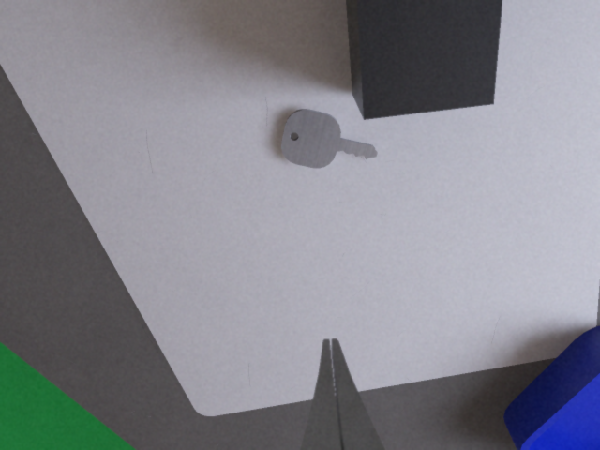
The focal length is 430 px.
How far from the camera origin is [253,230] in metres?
0.236

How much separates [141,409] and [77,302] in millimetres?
99

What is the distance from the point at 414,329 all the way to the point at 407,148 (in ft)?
0.389

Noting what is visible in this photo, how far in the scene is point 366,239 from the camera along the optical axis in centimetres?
23.8

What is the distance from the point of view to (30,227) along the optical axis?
23.8 cm

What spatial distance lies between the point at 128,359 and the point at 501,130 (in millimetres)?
262

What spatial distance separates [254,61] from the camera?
19.5 cm

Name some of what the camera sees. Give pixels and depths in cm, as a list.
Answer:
- block (422,54): 14.8 cm
- key (318,140): 20.8 cm

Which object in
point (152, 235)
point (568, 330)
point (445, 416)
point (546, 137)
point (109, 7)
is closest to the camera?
point (109, 7)

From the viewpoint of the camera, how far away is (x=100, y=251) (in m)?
0.245

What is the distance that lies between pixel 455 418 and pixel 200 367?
0.184 m

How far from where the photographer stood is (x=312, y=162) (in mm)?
214

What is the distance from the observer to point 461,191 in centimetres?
22.3

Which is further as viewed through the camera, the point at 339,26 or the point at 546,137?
the point at 546,137

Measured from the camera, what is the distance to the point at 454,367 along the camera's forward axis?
0.926 feet

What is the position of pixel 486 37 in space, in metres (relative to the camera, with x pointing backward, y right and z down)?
(-0.145, 0.063, -0.064)

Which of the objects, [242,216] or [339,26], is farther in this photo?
[242,216]

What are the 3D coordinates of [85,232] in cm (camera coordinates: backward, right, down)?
(-23.9, -12.0, 0.4)
